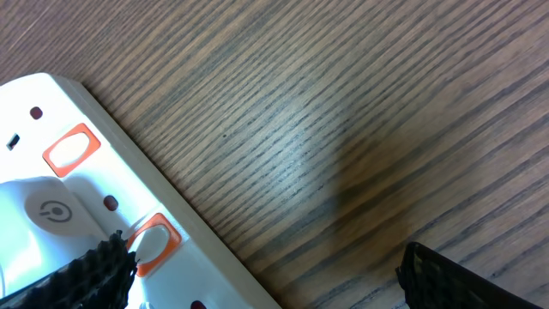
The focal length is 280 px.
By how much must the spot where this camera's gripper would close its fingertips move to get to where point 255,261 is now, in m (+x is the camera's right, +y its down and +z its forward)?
(-0.007, 0.014, 0.030)

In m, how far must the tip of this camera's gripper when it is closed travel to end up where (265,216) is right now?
0.031

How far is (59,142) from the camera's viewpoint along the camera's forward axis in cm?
12.2

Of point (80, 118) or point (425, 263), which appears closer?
point (425, 263)

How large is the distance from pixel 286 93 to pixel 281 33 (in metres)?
0.027

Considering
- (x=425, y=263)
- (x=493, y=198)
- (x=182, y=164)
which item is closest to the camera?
(x=425, y=263)

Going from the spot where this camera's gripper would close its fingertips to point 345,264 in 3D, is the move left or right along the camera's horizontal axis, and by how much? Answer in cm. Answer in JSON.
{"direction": "right", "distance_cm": 3.1}

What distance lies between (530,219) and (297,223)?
0.087 metres

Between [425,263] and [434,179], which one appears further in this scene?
[434,179]

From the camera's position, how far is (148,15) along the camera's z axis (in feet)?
0.459

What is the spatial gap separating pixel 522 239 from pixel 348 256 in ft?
0.210

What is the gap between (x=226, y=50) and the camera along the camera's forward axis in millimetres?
130

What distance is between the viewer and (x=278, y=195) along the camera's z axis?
12.4cm

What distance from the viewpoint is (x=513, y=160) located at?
10.4 cm

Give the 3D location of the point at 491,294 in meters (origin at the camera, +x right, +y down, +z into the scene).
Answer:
(0.049, 0.031, 0.061)

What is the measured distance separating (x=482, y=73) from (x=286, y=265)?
0.364 ft

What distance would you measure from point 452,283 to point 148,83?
14.5 centimetres

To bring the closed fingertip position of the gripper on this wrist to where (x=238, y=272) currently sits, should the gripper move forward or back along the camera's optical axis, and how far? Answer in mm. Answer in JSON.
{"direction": "forward", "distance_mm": 22}

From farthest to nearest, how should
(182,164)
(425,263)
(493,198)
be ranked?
1. (182,164)
2. (493,198)
3. (425,263)

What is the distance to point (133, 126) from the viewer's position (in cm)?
14.0

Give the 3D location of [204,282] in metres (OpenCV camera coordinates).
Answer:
(-0.026, 0.050, 0.107)

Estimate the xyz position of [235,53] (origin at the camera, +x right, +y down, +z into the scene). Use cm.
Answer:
(-1.7, -4.6, 12.9)

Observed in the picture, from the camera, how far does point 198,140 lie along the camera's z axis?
0.133 m

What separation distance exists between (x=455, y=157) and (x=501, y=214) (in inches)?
1.04

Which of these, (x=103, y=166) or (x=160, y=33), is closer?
(x=103, y=166)

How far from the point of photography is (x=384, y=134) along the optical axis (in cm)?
11.4

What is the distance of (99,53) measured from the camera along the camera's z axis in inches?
5.75
